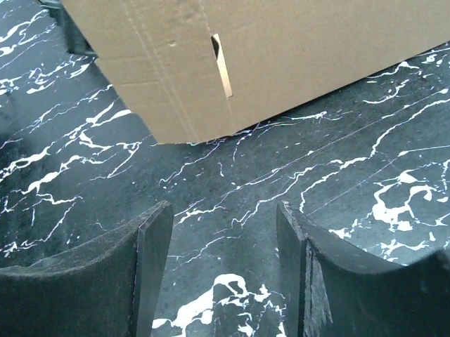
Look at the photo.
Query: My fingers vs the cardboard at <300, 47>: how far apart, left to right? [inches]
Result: 1.9 in to the right.
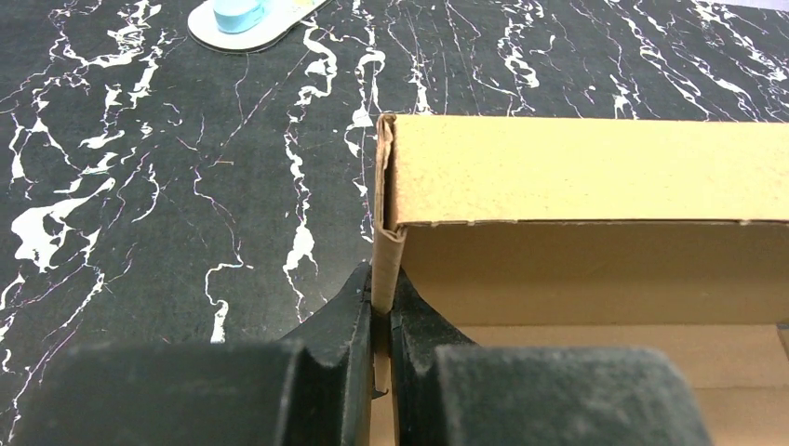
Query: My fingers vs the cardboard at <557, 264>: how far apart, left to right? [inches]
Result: 2.5 in to the right.
